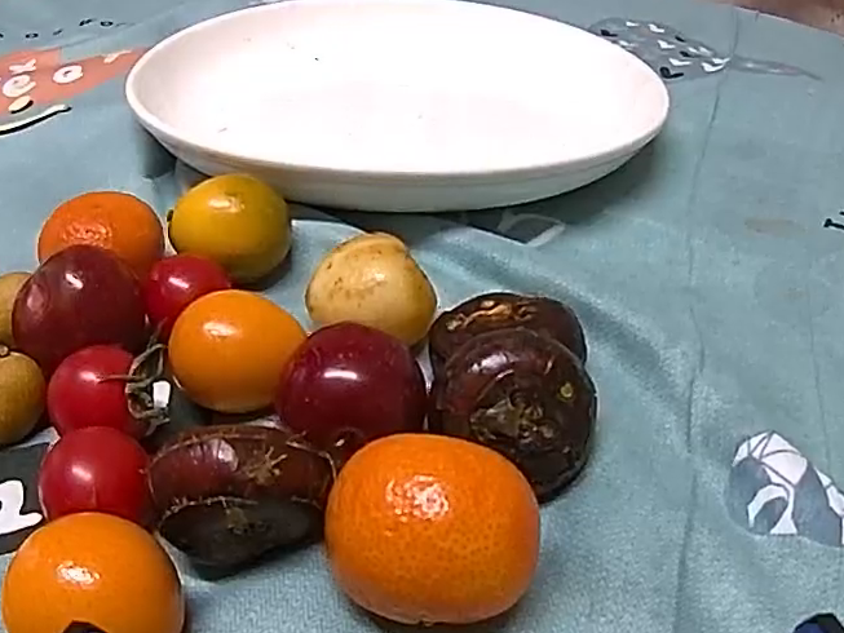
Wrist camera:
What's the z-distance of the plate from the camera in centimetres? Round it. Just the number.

38

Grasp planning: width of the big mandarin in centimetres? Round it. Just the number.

4

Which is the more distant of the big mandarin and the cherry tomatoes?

cherry tomatoes

